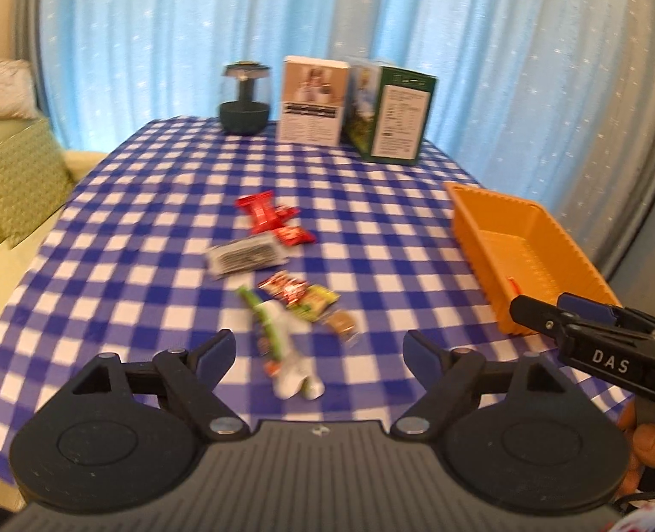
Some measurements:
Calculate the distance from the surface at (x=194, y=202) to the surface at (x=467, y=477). That's roughly 45.9 centimeters.
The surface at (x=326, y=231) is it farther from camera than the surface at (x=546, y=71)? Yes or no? No.
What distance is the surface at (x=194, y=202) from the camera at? It's 42.6 centimeters away.
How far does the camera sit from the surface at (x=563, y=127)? Roughly 77.5 centimeters.
